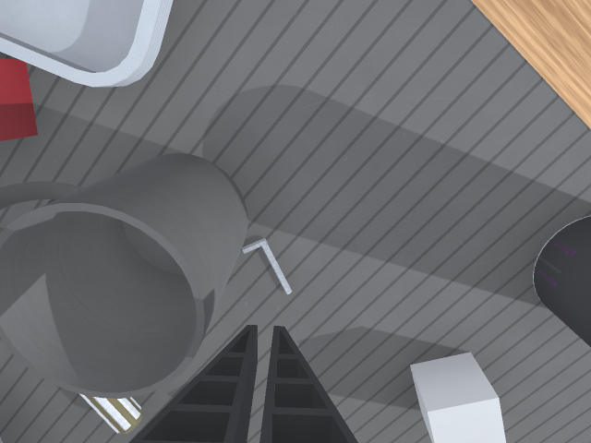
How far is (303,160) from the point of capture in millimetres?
239

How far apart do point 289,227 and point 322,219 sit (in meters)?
0.02

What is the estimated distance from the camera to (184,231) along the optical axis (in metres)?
0.15

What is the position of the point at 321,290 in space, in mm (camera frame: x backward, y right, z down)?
(-267, 18, 47)

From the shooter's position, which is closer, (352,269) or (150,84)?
(150,84)

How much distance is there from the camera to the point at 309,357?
285 mm

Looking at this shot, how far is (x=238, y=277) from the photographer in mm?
266

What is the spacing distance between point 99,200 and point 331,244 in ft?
0.50

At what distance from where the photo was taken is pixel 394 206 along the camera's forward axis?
0.808 ft

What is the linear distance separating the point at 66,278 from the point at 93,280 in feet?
0.06

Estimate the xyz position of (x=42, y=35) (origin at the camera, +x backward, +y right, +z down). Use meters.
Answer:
(-0.218, -0.142, -0.104)

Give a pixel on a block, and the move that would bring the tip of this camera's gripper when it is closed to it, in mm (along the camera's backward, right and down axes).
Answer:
(458, 401), offset (-90, 114, 64)

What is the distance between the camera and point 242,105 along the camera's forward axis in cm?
23.0

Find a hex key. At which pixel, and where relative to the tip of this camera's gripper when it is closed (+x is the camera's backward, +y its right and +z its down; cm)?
(271, 260), offset (-10.3, -0.4, -2.3)

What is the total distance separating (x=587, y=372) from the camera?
11.08 inches

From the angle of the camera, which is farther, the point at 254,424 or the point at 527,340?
the point at 254,424

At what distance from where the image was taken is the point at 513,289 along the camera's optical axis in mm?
262

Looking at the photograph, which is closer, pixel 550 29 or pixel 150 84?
pixel 150 84

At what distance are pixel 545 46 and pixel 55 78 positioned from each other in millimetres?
865
